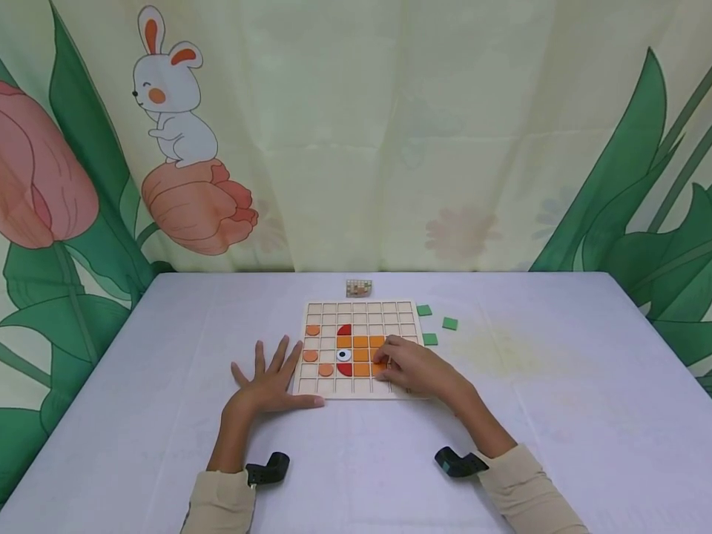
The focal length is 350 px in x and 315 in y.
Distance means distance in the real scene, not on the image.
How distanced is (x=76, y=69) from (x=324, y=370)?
674 mm

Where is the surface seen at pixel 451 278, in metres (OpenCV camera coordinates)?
(0.206, 0.028, 0.764)

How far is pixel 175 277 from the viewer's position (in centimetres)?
78.8

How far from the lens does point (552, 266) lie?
76.1 centimetres

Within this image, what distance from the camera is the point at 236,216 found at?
2.332 ft

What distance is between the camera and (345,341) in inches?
24.72

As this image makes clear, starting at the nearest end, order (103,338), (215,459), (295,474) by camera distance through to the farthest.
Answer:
(215,459)
(295,474)
(103,338)

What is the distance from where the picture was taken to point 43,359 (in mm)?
512

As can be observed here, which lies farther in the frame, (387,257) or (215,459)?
(387,257)

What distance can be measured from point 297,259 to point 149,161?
0.343m

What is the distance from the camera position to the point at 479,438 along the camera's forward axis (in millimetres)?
441

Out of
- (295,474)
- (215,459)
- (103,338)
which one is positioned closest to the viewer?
(215,459)

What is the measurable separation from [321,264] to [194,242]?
0.280 metres

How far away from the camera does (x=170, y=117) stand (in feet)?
1.812

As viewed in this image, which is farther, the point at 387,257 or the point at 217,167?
the point at 387,257

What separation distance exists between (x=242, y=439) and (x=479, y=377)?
38.1 centimetres

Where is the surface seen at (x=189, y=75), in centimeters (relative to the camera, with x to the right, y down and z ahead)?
(-25.4, -32.2, 51.5)

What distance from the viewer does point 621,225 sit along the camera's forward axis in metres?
0.707

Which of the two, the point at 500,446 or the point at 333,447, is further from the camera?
the point at 333,447

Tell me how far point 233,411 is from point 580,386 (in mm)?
524

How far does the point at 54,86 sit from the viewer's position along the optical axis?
0.526 metres

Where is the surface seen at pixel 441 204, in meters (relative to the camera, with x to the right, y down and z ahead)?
(0.159, -0.131, 0.661)

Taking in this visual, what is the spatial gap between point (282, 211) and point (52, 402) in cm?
50.3
